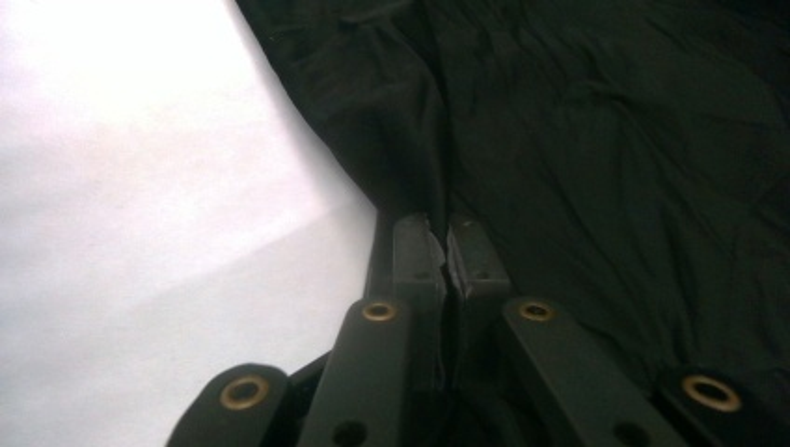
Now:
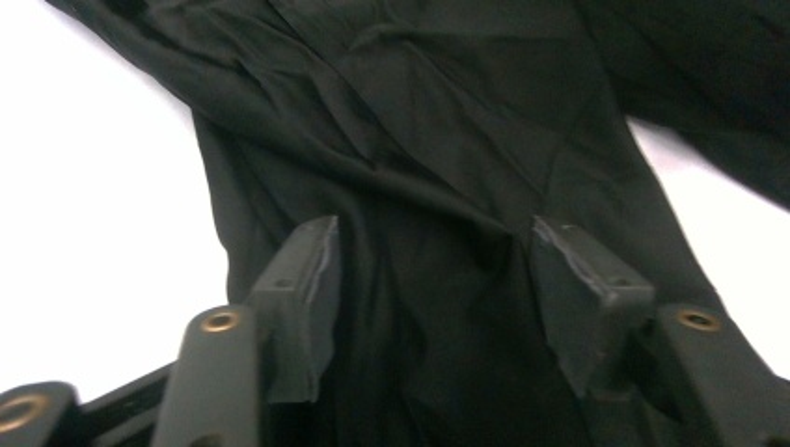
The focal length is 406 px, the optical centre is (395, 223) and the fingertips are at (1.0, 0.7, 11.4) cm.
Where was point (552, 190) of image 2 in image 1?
[741, 258]
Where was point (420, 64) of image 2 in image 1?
[628, 125]
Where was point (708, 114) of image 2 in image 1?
out of view
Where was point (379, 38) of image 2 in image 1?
[591, 94]
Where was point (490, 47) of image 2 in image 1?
[696, 121]
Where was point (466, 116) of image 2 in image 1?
[667, 180]
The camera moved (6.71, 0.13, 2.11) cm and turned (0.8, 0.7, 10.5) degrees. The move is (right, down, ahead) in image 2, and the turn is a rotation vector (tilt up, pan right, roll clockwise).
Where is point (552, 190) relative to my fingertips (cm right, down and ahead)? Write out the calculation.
Same point in image 1: (741, 258)
Lens distortion: small
Without the rotation = (741, 258) rotated by (-0.8, -0.7, -10.5) degrees = (734, 201)
Shift in x = 734 − 552 = 182 px
Pixels from centre = 734 − 395 = 339 px
Depth = (focal length × move right − pixels from centre × move ahead) ÷ shift = (406 × 6.71 − 339 × 2.11) ÷ 182 = (2724.26 − 715.29) ÷ 182 = 2008.97 ÷ 182 = 11.0 cm
Right of the camera = (x − centre x) × depth ÷ focal length = (552 − 395) × 11.0 ÷ 406 = 4.3 cm
Down from the camera = (y − centre y) × depth ÷ focal length = (190 − 223) × 11.0 ÷ 406 = -0.9 cm
Offset = (right, down, depth) − fingertips = (4.3, -0.9, 11.0) − (1.0, 0.7, 11.4) = (3.3, -1.6, -0.4) cm
Between the fingers? maybe
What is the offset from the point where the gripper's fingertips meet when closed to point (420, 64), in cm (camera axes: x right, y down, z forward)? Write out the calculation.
Same point in image 1: (628, 125)
Lens distortion: small
Without the rotation = (628, 125) rotated by (-0.8, -0.7, -10.5) degrees = (600, 92)
Shift in x = 600 − 420 = 180 px
Pixels from centre = 600 − 395 = 205 px
Depth = (focal length × move right − pixels from centre × move ahead) ÷ shift = (406 × 6.71 − 205 × 2.11) ÷ 180 = (2724.26 − 432.55) ÷ 180 = 2291.71 ÷ 180 = 12.7 cm
Right of the camera = (x − centre x) × depth ÷ focal length = (420 − 395) × 12.7 ÷ 406 = 0.8 cm
Down from the camera = (y − centre y) × depth ÷ focal length = (64 − 223) × 12.7 ÷ 406 = -5.0 cm
Offset = (right, down, depth) − fingertips = (0.8, -5.0, 12.7) − (1.0, 0.7, 11.4) = (-0.2, -5.7, 1.3) cm
Between the fingers? no
